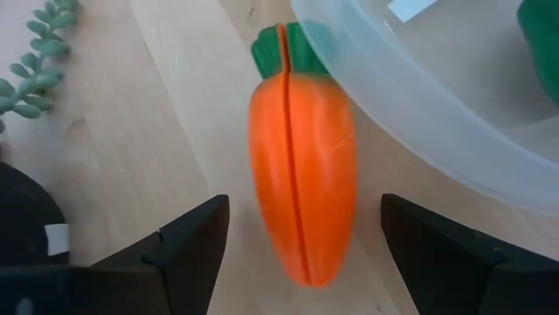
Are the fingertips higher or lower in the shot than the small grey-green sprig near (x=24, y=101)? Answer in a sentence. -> In the shot, the fingertips appear lower than the small grey-green sprig near (x=24, y=101).
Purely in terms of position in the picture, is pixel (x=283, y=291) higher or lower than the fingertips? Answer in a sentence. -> In the picture, pixel (x=283, y=291) appears lower than the fingertips.
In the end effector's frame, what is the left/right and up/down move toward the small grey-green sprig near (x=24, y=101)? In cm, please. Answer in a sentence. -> It's 14.6 cm left and 3.4 cm up in the gripper's frame.
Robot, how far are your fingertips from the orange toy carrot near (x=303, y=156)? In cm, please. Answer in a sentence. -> The orange toy carrot near (x=303, y=156) sits 3.2 cm from the gripper's fingertips.
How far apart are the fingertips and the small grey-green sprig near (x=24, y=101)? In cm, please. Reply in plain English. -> Straight-line range from the fingertips to the small grey-green sprig near (x=24, y=101): 15.9 cm.
